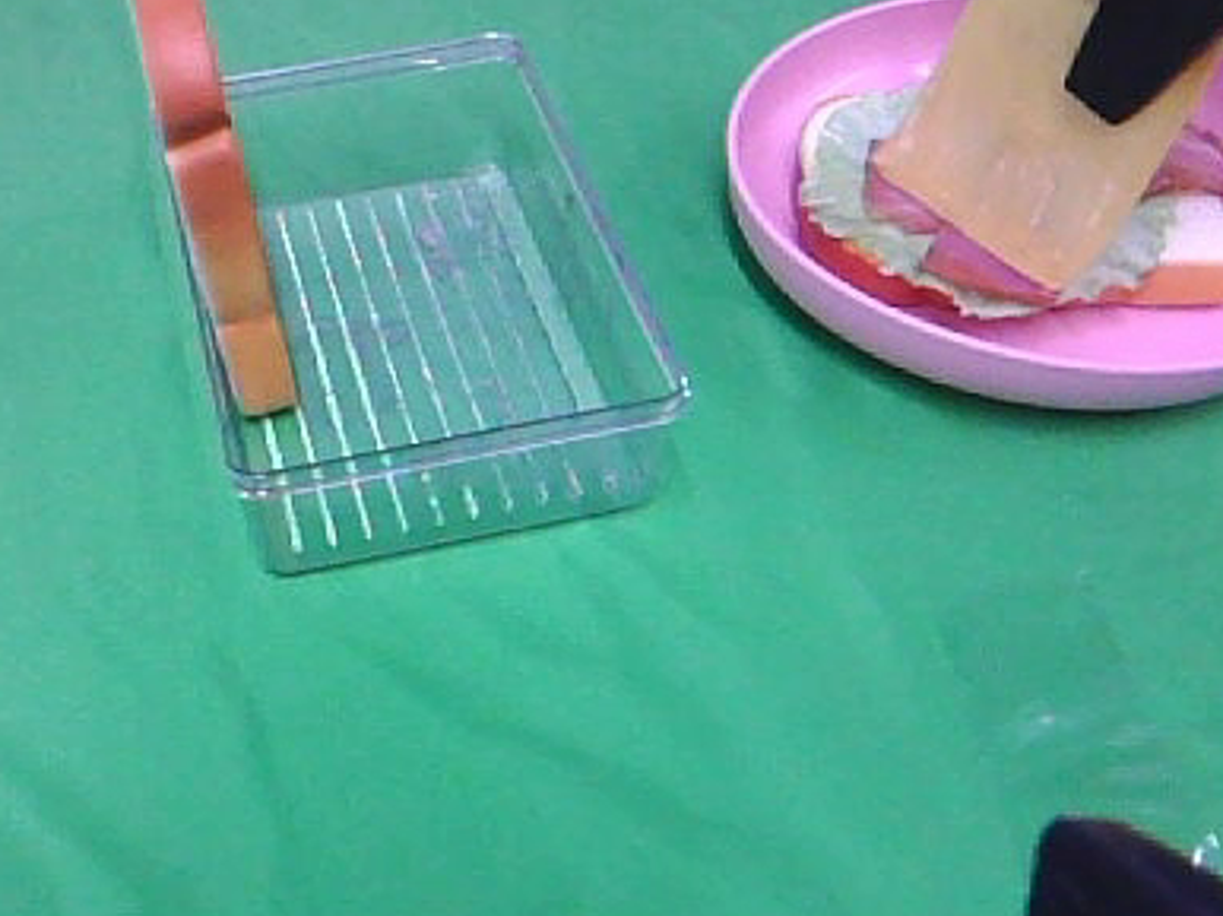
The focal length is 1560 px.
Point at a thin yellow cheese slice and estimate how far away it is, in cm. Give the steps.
Location: (999, 150)
Endpoints: (944, 54), (1152, 177)
Span in the image = √((1152 - 944)² + (177 - 54)²) = 242 px
Real span ≈ 7.7 cm
Depth = focal length · real span / span in the image = 1560 · 7.7 / 242 = 49.6 cm
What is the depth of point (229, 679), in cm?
43.7
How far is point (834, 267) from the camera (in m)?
0.520
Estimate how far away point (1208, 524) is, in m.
0.463
